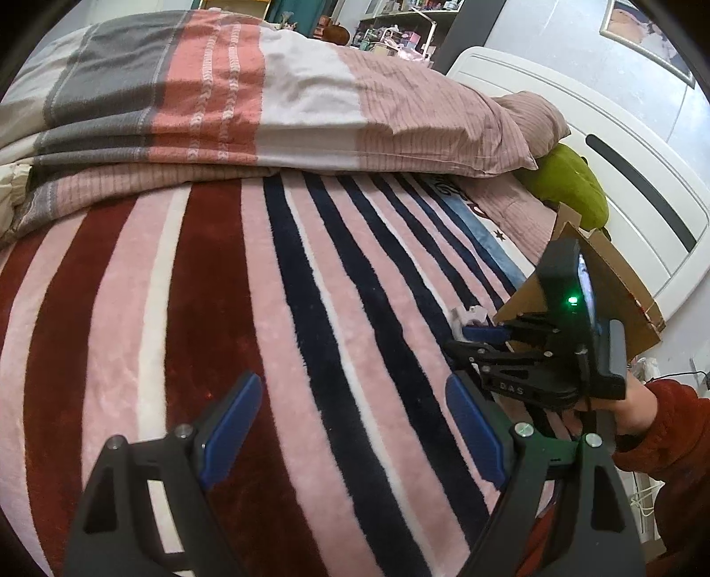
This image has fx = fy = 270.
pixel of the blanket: (214,311)
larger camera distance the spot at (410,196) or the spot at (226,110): spot at (410,196)
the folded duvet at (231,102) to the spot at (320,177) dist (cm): 20.6
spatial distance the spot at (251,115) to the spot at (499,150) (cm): 51.5
